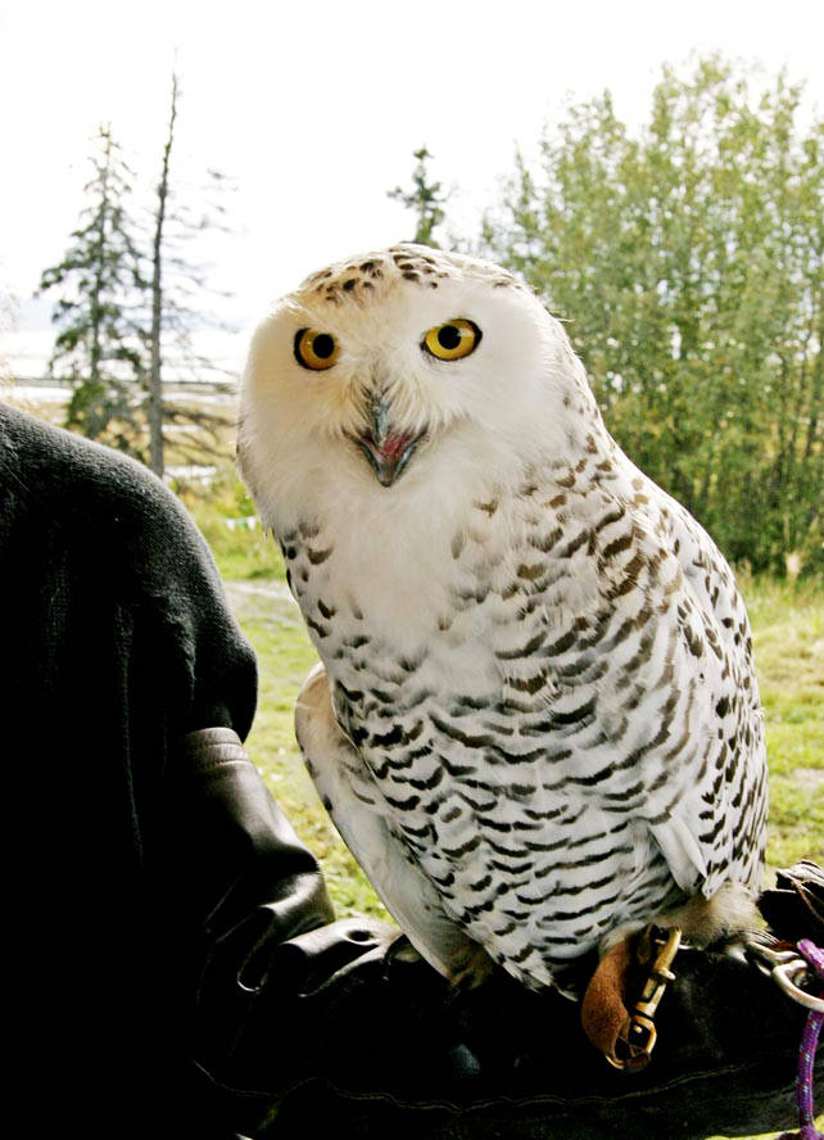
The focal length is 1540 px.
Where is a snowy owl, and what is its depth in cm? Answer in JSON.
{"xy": [501, 625], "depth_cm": 77.5}
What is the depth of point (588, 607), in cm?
77.8
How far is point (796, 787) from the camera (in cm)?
115.2
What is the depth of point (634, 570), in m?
0.788
